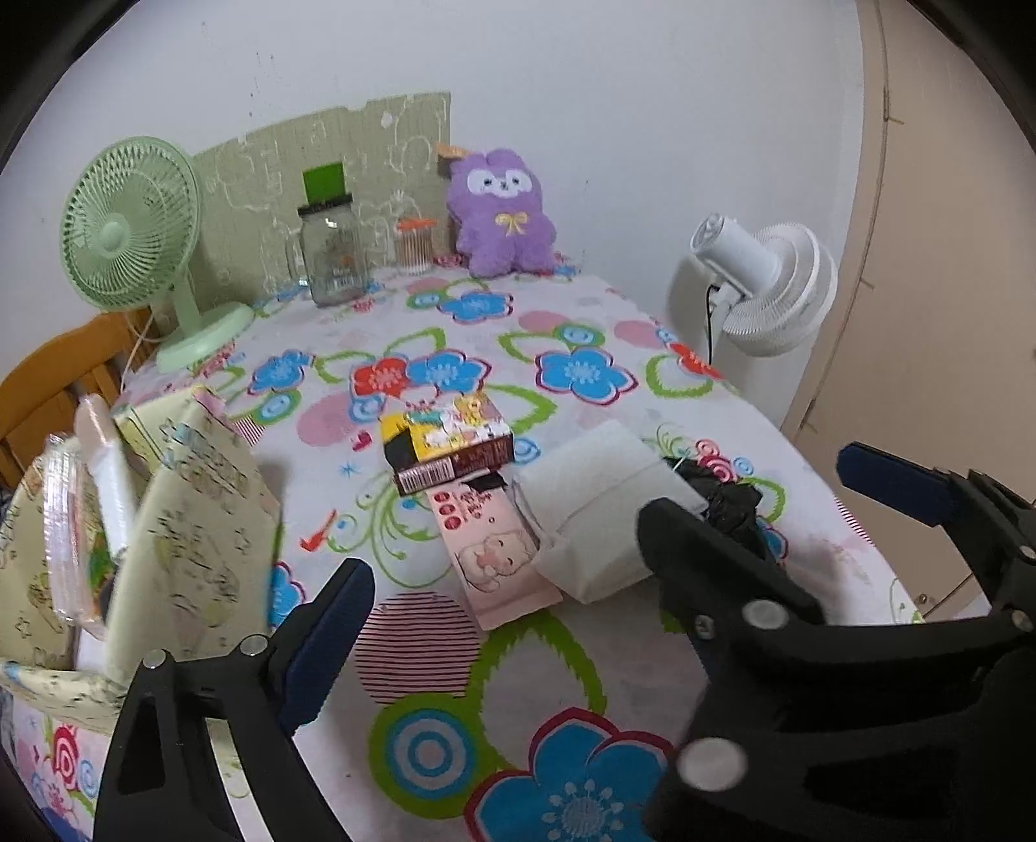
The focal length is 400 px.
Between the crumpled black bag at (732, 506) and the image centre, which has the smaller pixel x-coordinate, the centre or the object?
the centre

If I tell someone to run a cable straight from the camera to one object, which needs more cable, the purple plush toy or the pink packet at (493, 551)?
the purple plush toy

